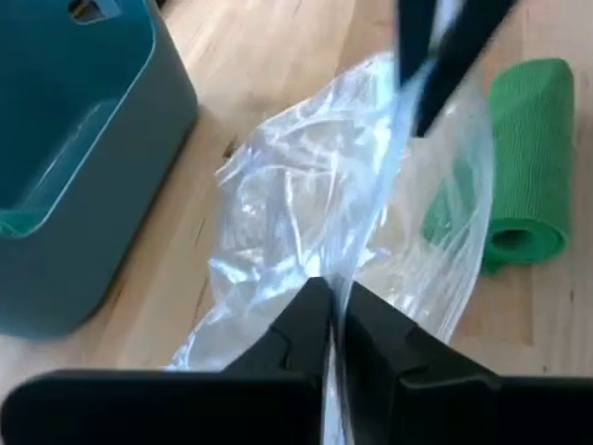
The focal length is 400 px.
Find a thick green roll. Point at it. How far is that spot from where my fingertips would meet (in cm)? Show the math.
Where the fingertips would meet: pixel (325, 295), depth ≈ 11.0 cm
Thick green roll: pixel (530, 98), depth ≈ 19.1 cm
Ahead = object depth - fingertip depth = 19.1 - 11.0 = 8.1 cm
Right of the fingertips ≈ 10.7 cm
Down from the fingertips ≈ -8.1 cm
Distance = sqrt(ahead^2 + right^2 + down^2) = sqrt(8.1^2 + 10.7^2 + (-8.1)^2) = 15.7 cm
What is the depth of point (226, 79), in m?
0.373
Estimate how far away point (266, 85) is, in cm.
34.7
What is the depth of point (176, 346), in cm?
23.6
